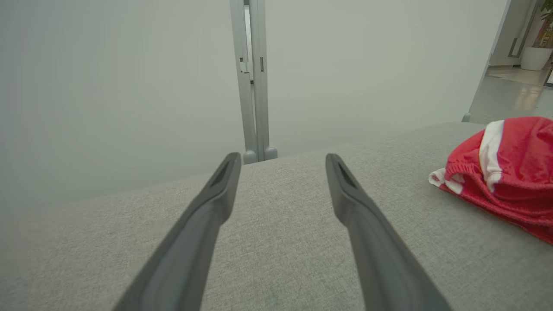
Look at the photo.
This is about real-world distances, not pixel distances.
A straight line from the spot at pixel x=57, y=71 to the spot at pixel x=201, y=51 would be 29.3 cm long.
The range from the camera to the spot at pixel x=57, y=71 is 40.7 cm.
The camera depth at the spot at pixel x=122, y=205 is 25.7 cm.
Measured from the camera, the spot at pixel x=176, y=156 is 56.7 cm away.
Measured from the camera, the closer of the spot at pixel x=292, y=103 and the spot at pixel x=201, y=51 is the spot at pixel x=201, y=51.
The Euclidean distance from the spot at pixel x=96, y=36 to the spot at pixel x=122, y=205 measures 37.3 cm.
